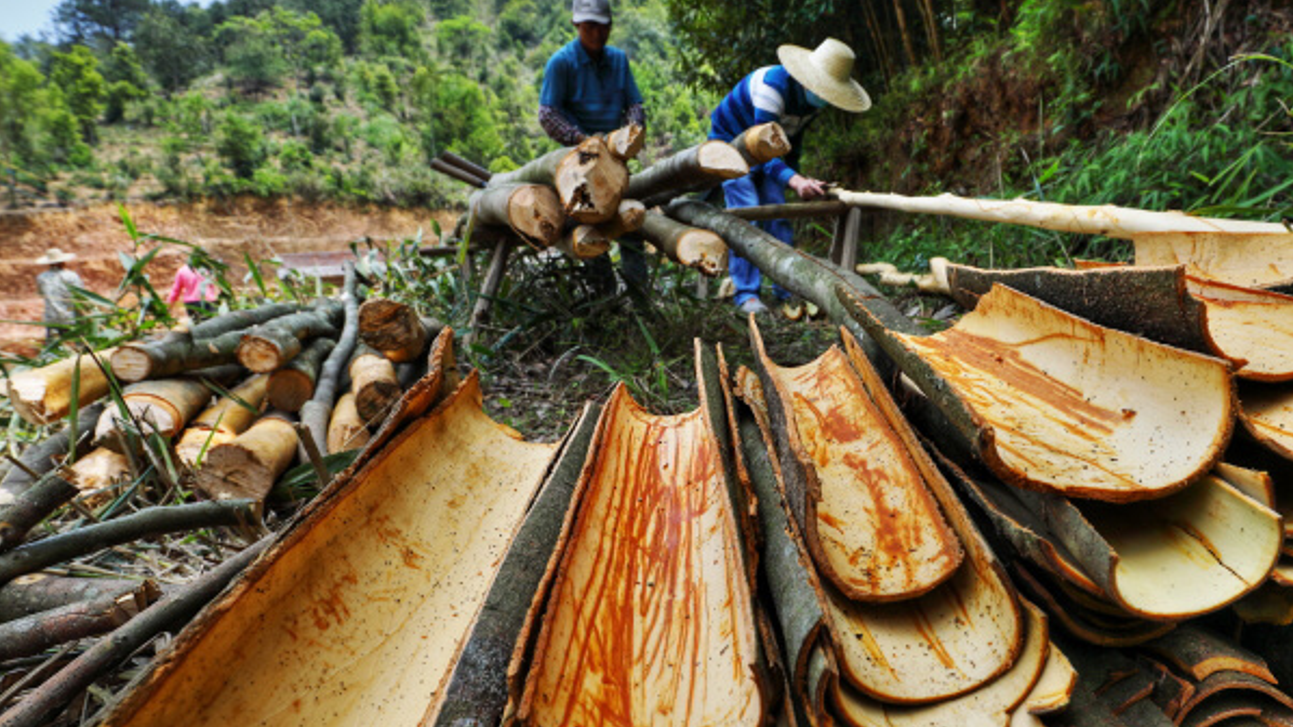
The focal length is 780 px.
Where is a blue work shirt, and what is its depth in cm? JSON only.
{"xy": [766, 109], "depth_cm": 425.1}
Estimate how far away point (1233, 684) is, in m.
1.455
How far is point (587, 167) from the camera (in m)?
2.934
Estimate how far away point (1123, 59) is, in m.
3.751
